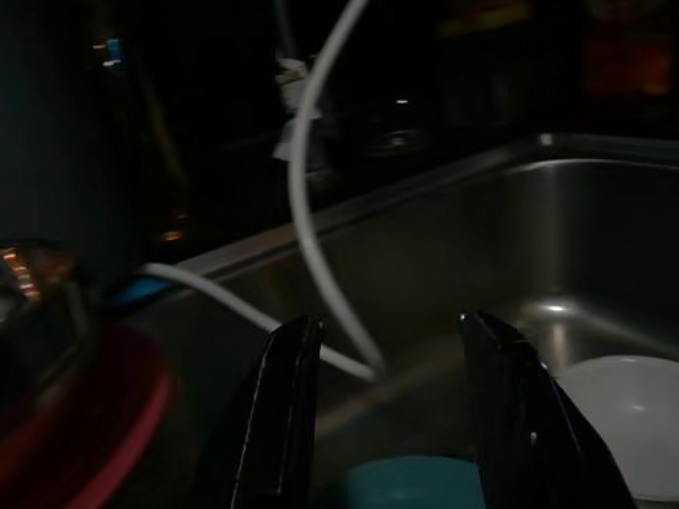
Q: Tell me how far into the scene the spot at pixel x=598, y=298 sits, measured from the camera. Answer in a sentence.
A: The spot at pixel x=598, y=298 is at a depth of 22.1 in.
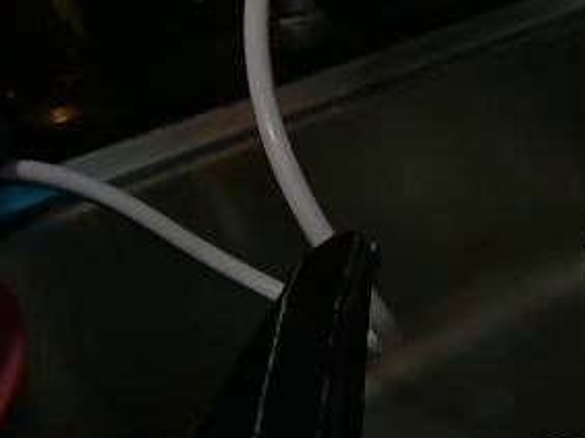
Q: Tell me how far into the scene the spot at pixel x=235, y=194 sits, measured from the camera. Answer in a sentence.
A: The spot at pixel x=235, y=194 is at a depth of 18.7 in.
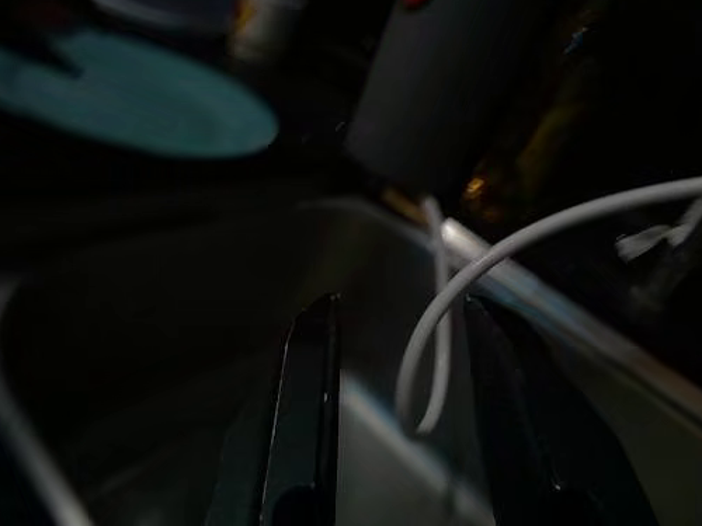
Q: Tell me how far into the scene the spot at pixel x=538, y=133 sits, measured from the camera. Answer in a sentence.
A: The spot at pixel x=538, y=133 is at a depth of 18.1 in.
